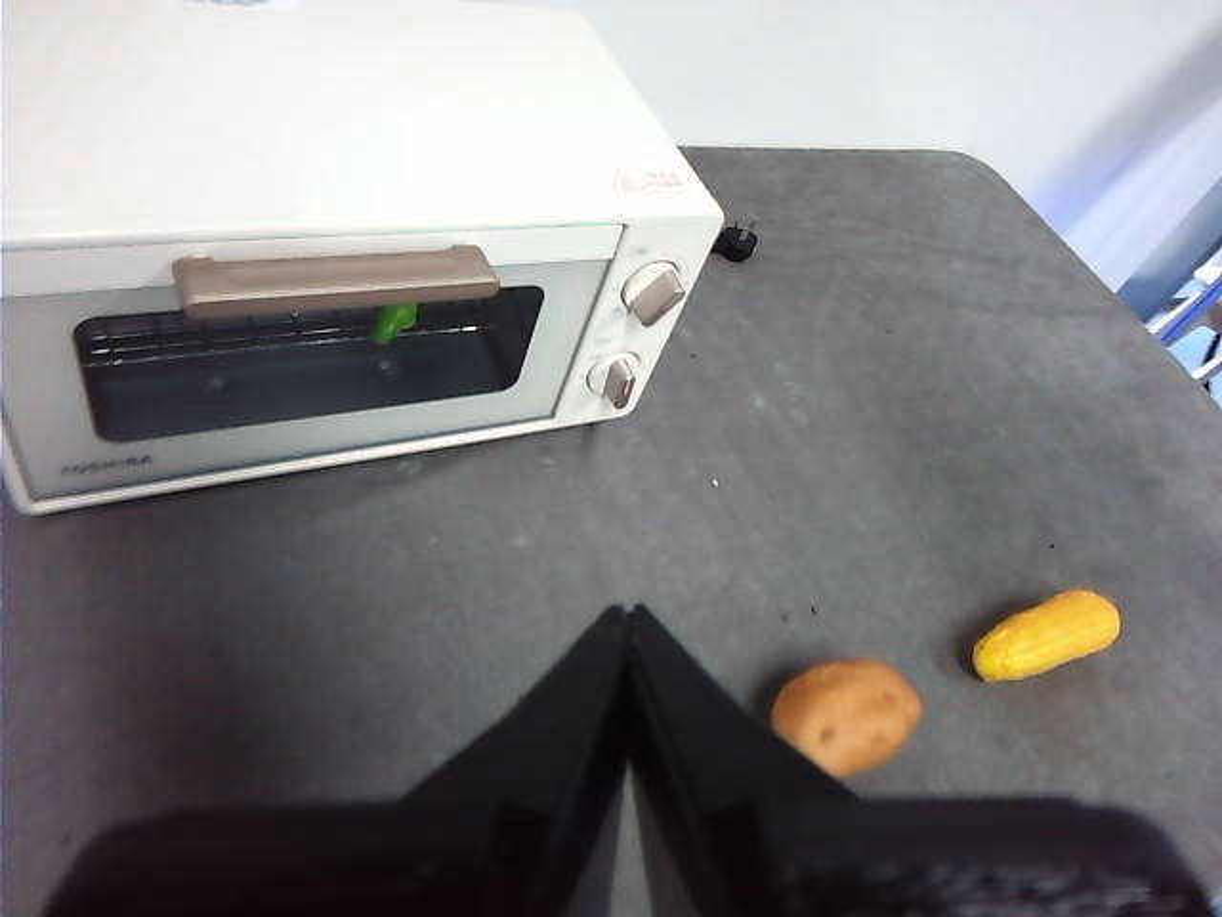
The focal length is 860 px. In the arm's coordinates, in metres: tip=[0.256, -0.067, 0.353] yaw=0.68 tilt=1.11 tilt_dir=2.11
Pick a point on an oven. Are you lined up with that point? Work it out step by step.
Oven: pixel (344, 287)
Where the gripper would land, going straight down: below the picture
Offset right in the picture ~ -0.085 m
Offset up in the picture ~ 0.233 m
Picture right, in the arm's axes = (cos(yaw), sin(yaw)) = (cos(0.68), sin(0.68)) = (0.778, 0.629)
Picture up, in the arm's axes = (-sin(yaw), cos(yaw)) = (-0.629, 0.778)
Move = offset right * picture right + offset up * picture up = -0.085 * (0.778, 0.629) + 0.233 * (-0.629, 0.778) = (-0.213, 0.128) m
New position = tip + move = (0.256, -0.067) + (-0.213, 0.128) = (0.043, 0.061) m
Length of the move = sqrt((-0.213)**2 + 0.128**2) = 0.249 m
Lined up (within 0.02 m)? 0.249 >= 0.02, so no
